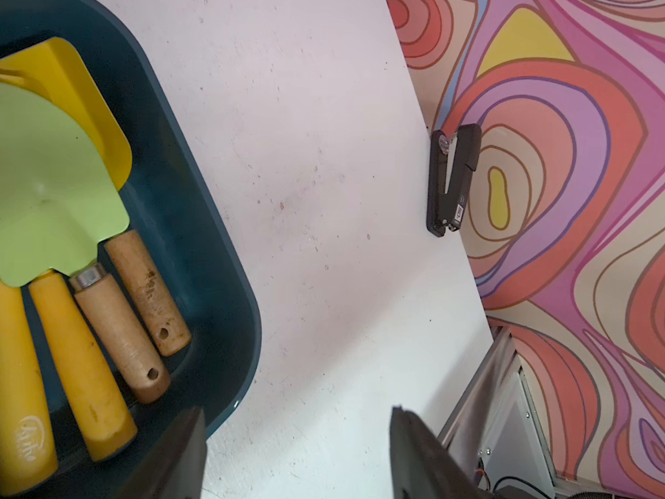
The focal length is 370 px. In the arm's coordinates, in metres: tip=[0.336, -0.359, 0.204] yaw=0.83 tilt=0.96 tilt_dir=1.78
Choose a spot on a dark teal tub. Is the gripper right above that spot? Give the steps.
Dark teal tub: pixel (167, 141)
Going straight down, the gripper lands at: (117, 373)
Gap right in the image ≈ 0.004 m
Gap up in the image ≈ 0.128 m
Image right, in the arm's axes = (cos(yaw), sin(yaw)) = (cos(0.83), sin(0.83)) = (0.675, 0.738)
Image up, in the arm's axes = (-sin(yaw), cos(yaw)) = (-0.738, 0.675)
Move = gap right * image right + gap up * image up = 0.004 * (0.675, 0.738) + 0.128 * (-0.738, 0.675) = (-0.092, 0.089) m
Target = tip + move = (0.336, -0.359) + (-0.092, 0.089) = (0.244, -0.270) m
Length of the move = sqrt((-0.092)^2 + 0.089^2) = 0.128 m
Lined up (within 0.02 m)? 0.128 >= 0.02, so no
